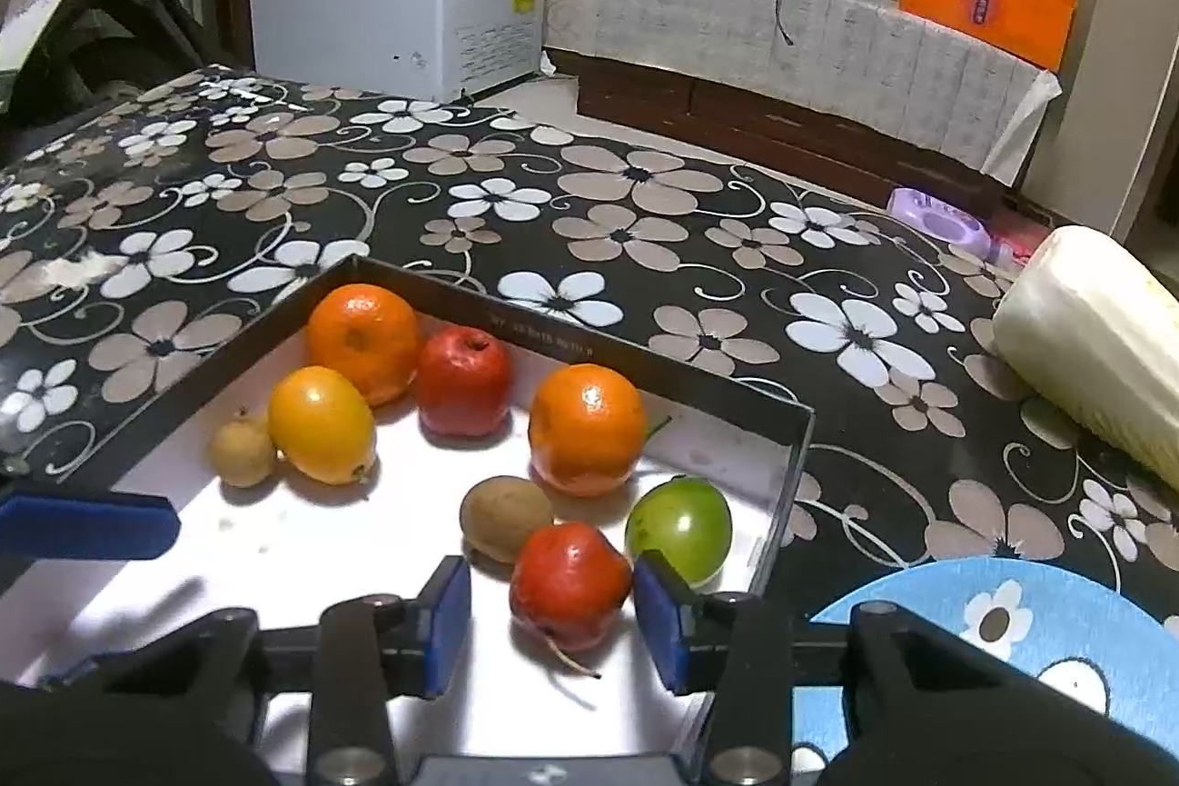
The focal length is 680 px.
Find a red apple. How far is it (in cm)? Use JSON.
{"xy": [466, 375], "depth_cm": 21.3}
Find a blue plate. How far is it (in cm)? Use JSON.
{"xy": [1056, 625], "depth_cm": 15.7}
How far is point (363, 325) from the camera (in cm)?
21.7
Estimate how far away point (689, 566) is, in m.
0.17
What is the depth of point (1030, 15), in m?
1.01
